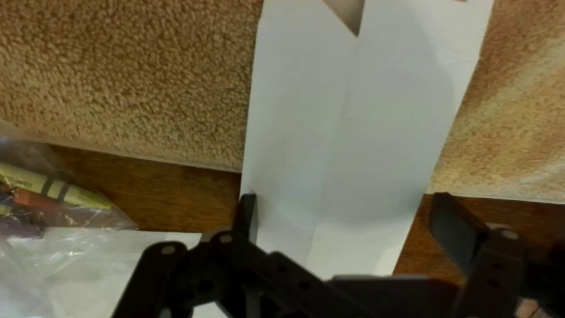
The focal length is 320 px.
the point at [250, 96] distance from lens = 5.8 in
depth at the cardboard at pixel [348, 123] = 6.1 in
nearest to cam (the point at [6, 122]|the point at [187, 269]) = the point at [187, 269]
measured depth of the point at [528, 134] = 7.4 in
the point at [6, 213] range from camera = 5.8 in
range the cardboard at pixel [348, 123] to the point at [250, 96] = 1.9 in
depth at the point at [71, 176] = 5.9 in
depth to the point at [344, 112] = 6.0 in
